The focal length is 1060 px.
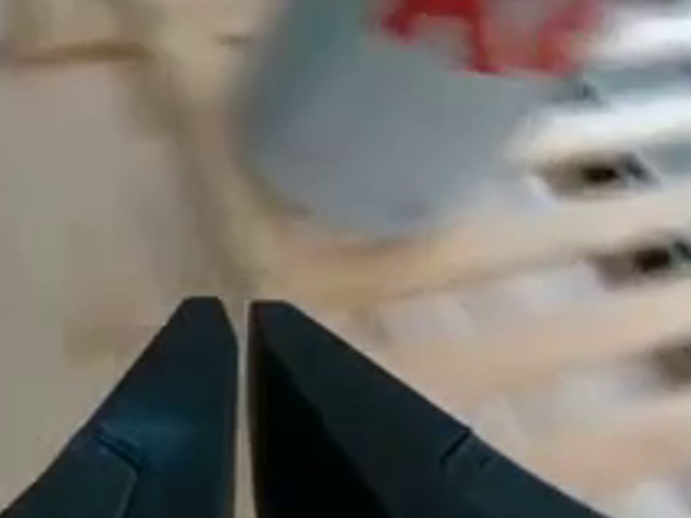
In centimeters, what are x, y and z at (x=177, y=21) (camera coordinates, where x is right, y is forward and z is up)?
(-4.4, 27.3, 6.3)

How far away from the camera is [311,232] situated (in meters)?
0.25

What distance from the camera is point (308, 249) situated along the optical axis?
251mm

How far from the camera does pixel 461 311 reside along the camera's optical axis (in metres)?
0.26

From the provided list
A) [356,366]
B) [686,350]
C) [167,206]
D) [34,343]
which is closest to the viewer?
[356,366]

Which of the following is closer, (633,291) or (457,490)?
(457,490)

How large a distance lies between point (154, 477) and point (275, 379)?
0.91 inches

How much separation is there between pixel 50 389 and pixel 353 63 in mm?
223

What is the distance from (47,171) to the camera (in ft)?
1.41

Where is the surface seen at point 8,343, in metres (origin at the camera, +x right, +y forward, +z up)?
(-0.127, 0.388, -0.032)

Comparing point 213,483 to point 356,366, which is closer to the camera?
point 213,483

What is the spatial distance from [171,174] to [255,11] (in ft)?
0.58

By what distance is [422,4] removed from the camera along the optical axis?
0.19 m

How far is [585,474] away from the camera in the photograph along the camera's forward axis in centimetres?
24.4

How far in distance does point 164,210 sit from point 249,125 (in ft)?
0.64

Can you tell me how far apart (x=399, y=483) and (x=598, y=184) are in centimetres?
23.8

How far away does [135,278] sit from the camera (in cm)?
42.0

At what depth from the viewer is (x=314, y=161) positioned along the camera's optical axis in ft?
0.78

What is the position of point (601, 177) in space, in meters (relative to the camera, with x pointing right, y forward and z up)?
(0.067, 0.299, 0.023)

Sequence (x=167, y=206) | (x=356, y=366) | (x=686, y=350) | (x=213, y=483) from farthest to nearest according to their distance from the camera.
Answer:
(x=167, y=206) → (x=686, y=350) → (x=356, y=366) → (x=213, y=483)

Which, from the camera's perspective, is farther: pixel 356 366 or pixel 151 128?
pixel 151 128

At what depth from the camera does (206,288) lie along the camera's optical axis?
0.43m

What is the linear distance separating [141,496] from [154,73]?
0.727 ft
